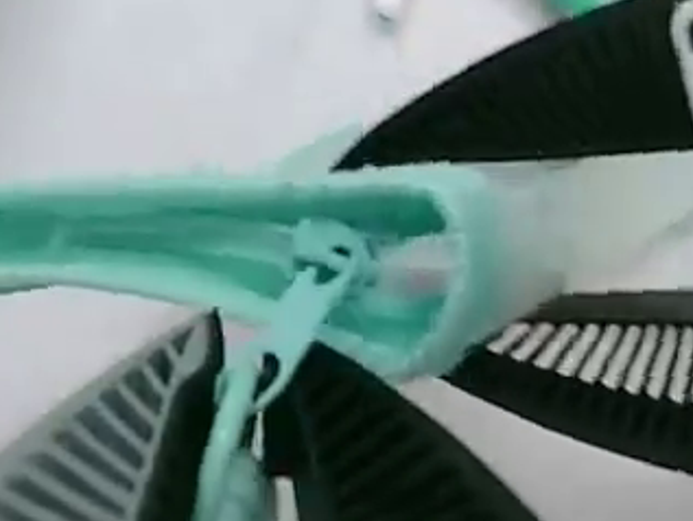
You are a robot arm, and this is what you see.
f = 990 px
In terms of distance from the camera, does the pouch seen at column 169, row 241 exceed the spot at pixel column 348, row 381? (yes/no) -> Yes
What is the depth value of the spot at pixel column 228, row 160 in mm? -> 339 mm
please estimate depth for the spot at pixel column 73, row 106
[mm] -> 353 mm
